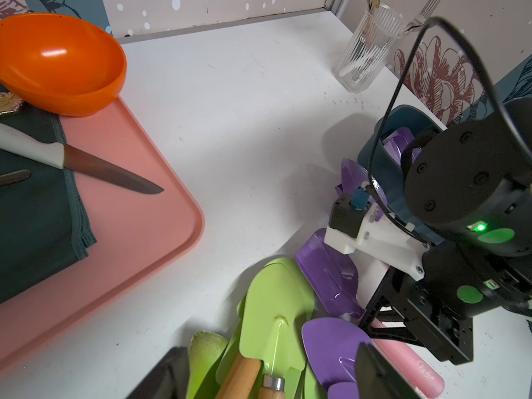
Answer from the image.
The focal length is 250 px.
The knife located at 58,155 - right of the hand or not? Nope
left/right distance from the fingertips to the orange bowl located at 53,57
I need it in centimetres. left by 23.5
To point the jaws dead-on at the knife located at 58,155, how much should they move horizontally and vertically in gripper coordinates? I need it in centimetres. left by 21.0, up by 2.8
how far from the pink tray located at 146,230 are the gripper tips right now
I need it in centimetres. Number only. 20.6
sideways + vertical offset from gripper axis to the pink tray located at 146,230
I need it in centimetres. left by 12.9, down by 3.9
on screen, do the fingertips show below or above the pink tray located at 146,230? Below
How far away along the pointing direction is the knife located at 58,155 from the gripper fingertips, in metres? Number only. 0.179
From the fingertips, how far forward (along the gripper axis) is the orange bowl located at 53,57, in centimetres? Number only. 24.6
